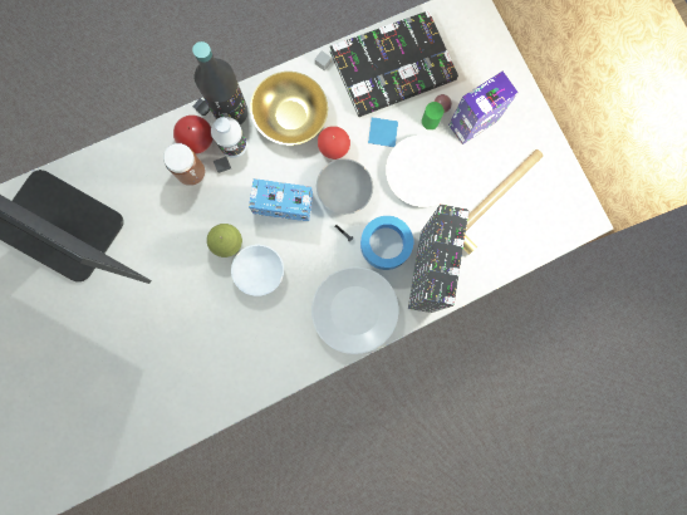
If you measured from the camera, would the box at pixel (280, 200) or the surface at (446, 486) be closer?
box at pixel (280, 200)
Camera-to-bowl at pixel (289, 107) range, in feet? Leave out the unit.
4.8
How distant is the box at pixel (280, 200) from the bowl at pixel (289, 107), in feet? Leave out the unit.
0.8
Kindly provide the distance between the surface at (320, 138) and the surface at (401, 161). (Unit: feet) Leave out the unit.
0.6
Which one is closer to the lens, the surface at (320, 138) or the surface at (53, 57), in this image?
surface at (320, 138)
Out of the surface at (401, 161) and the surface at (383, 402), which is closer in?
surface at (401, 161)
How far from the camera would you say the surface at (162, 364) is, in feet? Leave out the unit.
4.5
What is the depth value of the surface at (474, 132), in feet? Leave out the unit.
4.6
